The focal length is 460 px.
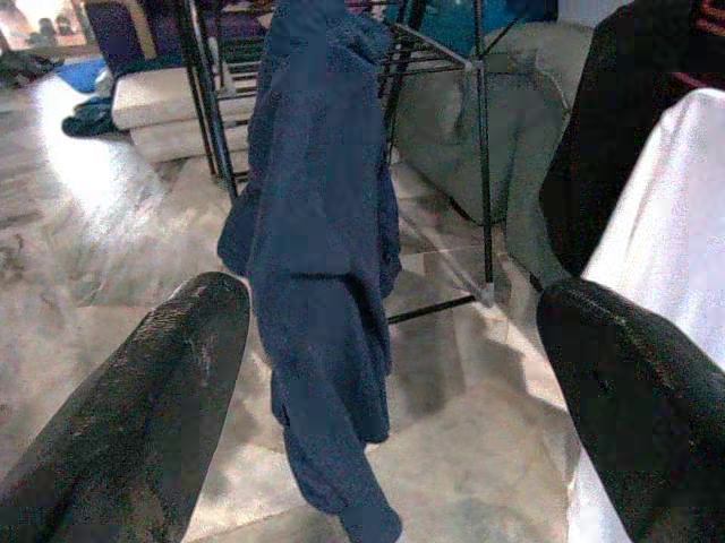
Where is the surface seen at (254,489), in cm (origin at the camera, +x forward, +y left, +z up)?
(76.6, 19.0, -36.5)

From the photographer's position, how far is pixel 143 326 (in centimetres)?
7.1

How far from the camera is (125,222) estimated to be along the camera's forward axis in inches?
51.92

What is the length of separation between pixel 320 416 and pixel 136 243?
3.687ft

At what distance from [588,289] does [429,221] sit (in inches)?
49.77

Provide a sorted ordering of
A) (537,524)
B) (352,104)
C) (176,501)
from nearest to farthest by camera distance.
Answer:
(176,501), (352,104), (537,524)

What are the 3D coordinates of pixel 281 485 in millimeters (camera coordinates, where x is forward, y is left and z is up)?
(772, 145, -362)

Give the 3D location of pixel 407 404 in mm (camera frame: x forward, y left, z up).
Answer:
(891, -79, -257)

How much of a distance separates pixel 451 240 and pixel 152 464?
1238mm

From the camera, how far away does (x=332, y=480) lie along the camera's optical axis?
13.53 inches

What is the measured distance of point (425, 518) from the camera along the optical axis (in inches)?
28.88

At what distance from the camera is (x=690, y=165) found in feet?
1.237

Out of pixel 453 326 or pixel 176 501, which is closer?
pixel 176 501

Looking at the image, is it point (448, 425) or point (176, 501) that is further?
point (448, 425)

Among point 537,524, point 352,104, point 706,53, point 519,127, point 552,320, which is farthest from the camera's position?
point 519,127

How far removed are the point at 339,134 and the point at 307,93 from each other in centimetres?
3.6

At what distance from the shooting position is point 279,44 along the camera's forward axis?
0.957 feet

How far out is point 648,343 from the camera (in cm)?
6.8

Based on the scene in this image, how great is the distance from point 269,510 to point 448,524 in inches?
11.44

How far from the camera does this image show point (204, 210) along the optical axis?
1374 mm

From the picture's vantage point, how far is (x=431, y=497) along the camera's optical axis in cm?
76.0

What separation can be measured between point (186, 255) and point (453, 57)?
0.825 metres

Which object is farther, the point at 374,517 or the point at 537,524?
the point at 537,524
